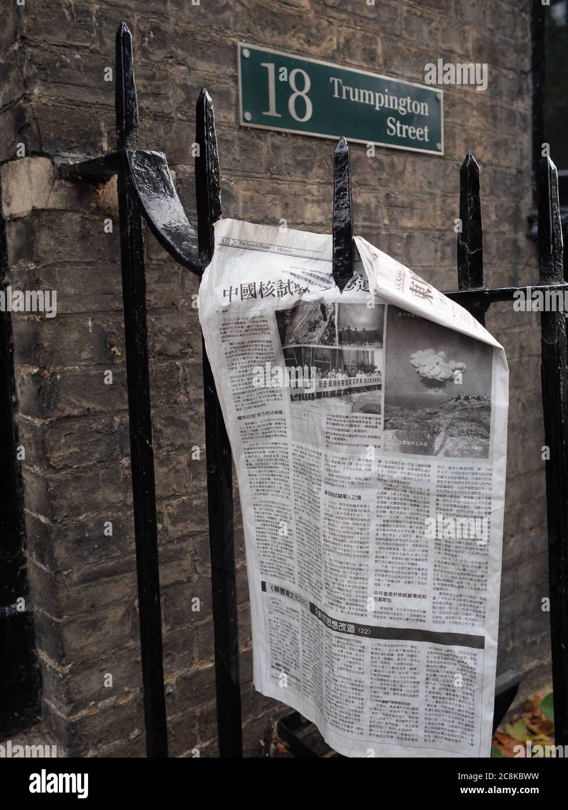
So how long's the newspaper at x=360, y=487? 0.504 metres.
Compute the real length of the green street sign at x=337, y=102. 0.331 metres.
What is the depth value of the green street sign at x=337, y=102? 1.645 metres.
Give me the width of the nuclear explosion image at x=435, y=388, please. 0.100 metres.
